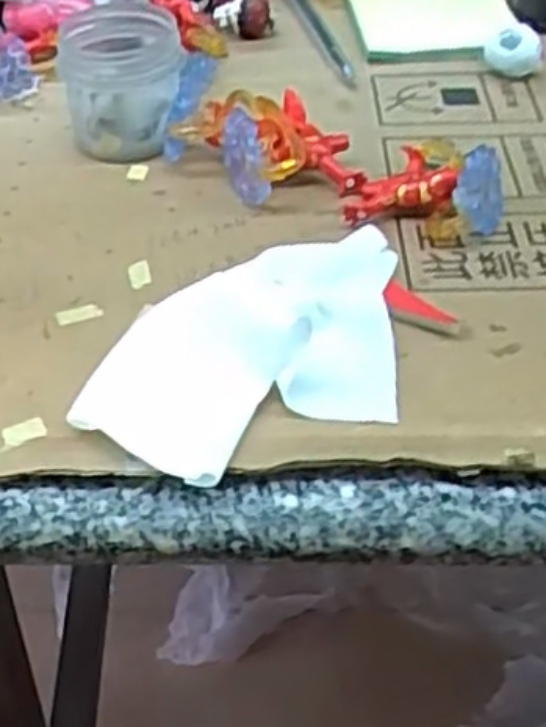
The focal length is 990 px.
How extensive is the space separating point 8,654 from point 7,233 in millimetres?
228

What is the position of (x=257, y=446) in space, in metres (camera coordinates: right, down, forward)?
(-0.005, 0.026, 0.307)

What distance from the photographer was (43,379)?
0.327 m

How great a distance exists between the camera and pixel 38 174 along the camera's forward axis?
438 millimetres

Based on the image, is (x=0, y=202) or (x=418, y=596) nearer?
(x=0, y=202)

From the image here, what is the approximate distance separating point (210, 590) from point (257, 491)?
81.2 centimetres

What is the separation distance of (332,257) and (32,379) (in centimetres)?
11.3

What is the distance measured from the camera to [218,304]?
0.329 m

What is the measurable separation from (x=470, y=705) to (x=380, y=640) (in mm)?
116

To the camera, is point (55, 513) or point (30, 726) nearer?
point (55, 513)

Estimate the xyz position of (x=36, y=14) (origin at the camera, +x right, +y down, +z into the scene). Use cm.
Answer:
(-12.2, -17.8, 51.2)

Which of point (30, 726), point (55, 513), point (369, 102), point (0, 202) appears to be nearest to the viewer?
point (55, 513)

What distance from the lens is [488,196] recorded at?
38.7 cm

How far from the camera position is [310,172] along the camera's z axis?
419 mm

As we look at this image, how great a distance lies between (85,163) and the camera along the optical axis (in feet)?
1.441

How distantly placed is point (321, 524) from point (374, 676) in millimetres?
839

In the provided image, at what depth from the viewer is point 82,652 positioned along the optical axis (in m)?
0.910

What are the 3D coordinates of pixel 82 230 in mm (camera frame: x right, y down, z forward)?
(-77, -53, 396)

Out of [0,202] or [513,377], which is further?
[0,202]

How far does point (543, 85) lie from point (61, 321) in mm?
271

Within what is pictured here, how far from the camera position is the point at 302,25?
54.3 cm

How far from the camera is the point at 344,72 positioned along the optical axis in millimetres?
502

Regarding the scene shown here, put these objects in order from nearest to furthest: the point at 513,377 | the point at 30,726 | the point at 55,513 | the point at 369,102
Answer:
the point at 55,513, the point at 513,377, the point at 369,102, the point at 30,726
